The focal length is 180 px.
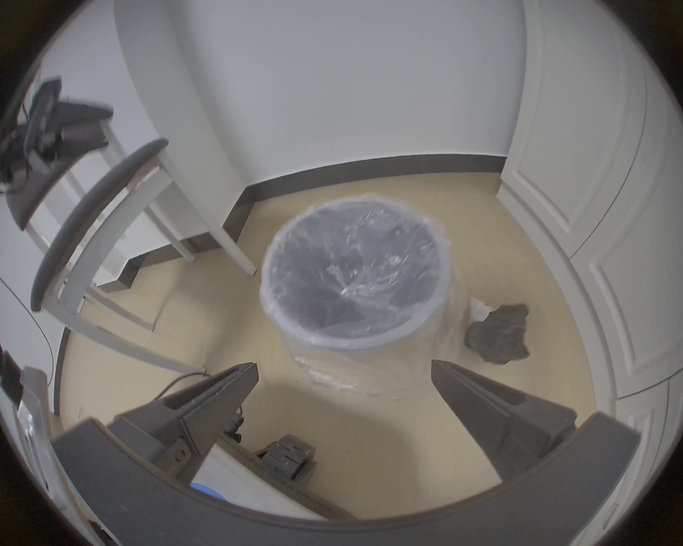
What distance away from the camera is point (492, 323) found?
240 millimetres

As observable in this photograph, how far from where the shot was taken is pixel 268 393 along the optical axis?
347 millimetres

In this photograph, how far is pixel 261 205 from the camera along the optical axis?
78.9 cm

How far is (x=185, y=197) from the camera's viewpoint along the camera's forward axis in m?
0.298

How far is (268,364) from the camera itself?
1.263ft

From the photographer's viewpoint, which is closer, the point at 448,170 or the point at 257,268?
the point at 257,268

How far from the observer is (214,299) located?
0.524 metres

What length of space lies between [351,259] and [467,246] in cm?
38.9

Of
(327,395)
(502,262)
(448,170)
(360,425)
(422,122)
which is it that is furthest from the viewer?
(448,170)

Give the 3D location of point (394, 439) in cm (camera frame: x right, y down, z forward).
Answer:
(9.9, 31.0, 26.6)

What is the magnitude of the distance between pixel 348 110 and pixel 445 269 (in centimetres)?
67.4

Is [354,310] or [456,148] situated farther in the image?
[456,148]

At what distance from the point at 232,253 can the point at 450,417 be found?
2.110 ft

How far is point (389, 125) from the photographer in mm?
566

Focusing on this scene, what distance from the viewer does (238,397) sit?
0.066 metres

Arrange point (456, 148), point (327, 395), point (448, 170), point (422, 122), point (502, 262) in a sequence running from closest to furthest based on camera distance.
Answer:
point (327, 395) < point (502, 262) < point (422, 122) < point (456, 148) < point (448, 170)

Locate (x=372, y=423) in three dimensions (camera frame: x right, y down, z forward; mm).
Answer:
(59, 286, 289)

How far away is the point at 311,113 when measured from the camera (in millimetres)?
525

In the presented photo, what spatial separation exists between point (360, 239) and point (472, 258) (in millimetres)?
365

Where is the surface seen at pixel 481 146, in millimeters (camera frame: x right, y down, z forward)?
(619, -567, 588)

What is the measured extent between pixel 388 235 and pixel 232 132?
73.8cm

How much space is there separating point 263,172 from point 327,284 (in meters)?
0.667
